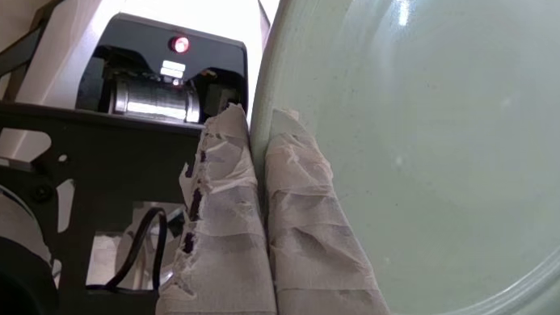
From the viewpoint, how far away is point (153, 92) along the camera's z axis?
36.09 inches

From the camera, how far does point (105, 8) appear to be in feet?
2.577

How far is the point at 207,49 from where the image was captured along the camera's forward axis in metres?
0.923

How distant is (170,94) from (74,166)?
665 mm

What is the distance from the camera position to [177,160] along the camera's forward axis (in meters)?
0.314

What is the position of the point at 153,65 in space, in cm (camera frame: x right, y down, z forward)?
(-22.3, -16.3, 90.6)

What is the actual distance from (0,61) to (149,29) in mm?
250

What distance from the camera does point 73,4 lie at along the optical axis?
779mm

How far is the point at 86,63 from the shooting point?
793mm

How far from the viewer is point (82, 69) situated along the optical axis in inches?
31.16

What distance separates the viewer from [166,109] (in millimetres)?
928

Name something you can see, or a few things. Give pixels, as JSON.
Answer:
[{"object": "plate", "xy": [500, 144]}]

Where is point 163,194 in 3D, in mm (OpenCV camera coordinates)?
(-72, 23, 318)
